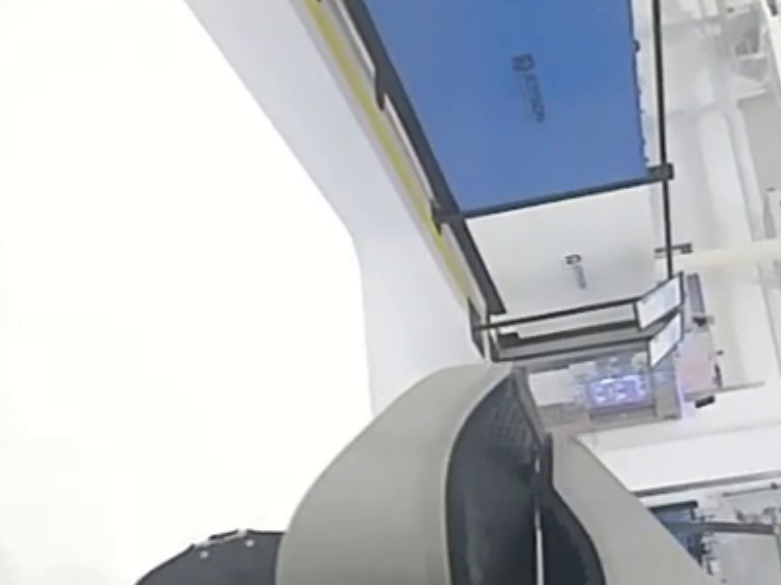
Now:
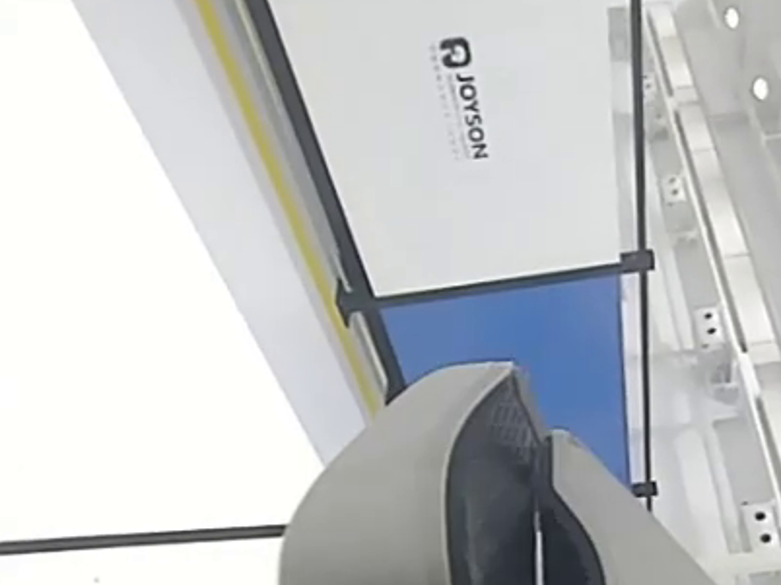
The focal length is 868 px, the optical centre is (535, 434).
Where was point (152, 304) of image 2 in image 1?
out of view
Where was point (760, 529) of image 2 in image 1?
out of view
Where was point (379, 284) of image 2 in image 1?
out of view
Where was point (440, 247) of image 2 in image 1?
out of view
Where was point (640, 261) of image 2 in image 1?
out of view
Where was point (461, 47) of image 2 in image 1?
out of view
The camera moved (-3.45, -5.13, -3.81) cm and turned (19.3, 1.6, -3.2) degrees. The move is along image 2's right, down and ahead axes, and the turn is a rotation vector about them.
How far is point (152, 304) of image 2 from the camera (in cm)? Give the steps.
Match in image 1: out of view, so can't triangulate
Depth by eye ≈ 42.4 cm
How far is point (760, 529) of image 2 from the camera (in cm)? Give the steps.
Match in image 1: out of view, so can't triangulate
Depth by eye ≈ 529.3 cm
